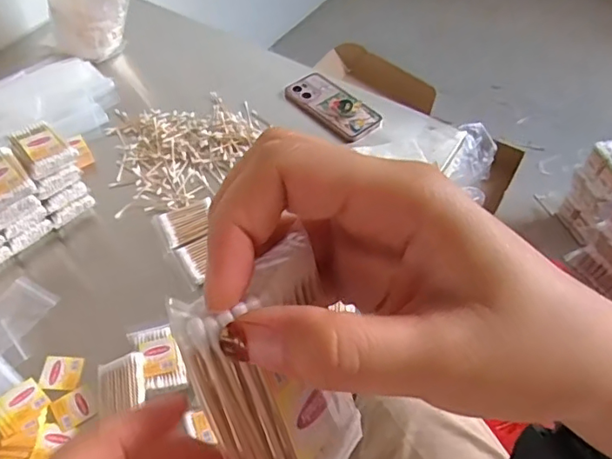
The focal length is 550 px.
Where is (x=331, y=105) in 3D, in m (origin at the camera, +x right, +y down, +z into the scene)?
(0.041, -0.200, 0.885)

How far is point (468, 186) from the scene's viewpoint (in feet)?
4.20

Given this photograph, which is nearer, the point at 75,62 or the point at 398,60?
the point at 75,62

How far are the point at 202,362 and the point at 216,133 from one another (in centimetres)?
69.5

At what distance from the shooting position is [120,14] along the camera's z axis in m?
0.90

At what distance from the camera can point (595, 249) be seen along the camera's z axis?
1.19m

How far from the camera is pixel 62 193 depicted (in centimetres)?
69.8

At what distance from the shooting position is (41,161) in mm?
646

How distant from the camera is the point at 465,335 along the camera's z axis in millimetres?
145

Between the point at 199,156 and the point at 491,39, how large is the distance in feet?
4.69

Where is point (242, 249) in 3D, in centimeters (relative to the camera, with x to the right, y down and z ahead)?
(-1.8, 0.6, 15.4)

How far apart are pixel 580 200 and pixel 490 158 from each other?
21.8 cm

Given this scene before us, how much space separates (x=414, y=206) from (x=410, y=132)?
2.398 ft

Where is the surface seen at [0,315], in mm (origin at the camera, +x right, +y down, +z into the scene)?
(-363, 103, 639)

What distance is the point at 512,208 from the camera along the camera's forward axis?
1.41 meters

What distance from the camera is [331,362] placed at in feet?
0.45

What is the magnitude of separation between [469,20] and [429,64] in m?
0.26

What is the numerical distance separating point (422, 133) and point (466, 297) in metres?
0.74

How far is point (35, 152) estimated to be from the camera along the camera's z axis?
0.65 meters

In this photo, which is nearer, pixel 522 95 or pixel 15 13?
pixel 15 13

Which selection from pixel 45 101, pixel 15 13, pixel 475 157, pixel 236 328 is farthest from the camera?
pixel 475 157

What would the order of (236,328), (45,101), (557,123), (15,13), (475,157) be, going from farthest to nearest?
(557,123)
(475,157)
(15,13)
(45,101)
(236,328)

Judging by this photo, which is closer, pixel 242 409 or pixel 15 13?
pixel 242 409
